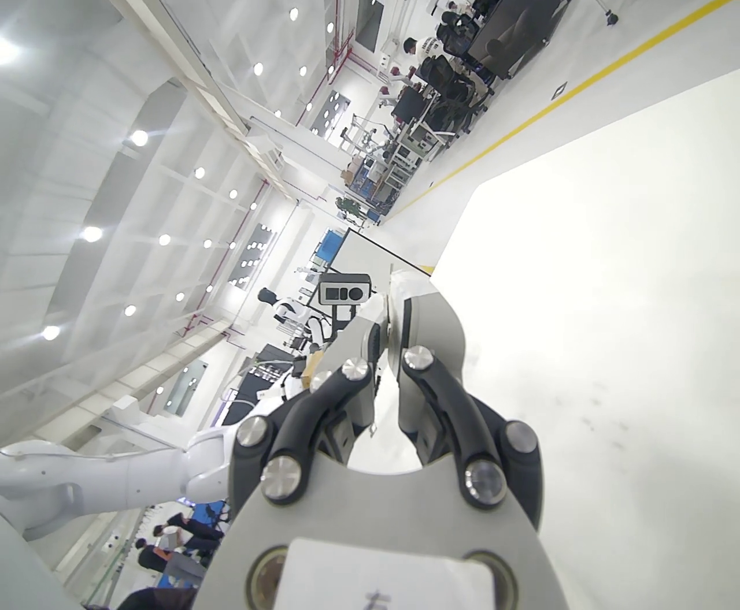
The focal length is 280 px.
Compute the norm of the vector from pixel (x=112, y=481) to pixel (x=208, y=472). Report lengths in m. Round it. Number only. -> 0.20
Please compute the straight-line distance between pixel (x=204, y=458) and pixel (x=385, y=398). Report lengths in m. Round it. Number only. -> 0.41
What's the distance to pixel (x=208, y=472) from the camera position? Report lengths in m. Round it. Number only. -> 0.55
Quick one: depth of pixel (x=118, y=486)? Report lengths in m. Round it. Number only. -> 0.51
is pixel (x=385, y=398) further away than 0.28 meters from cam
(yes/no) -> Yes
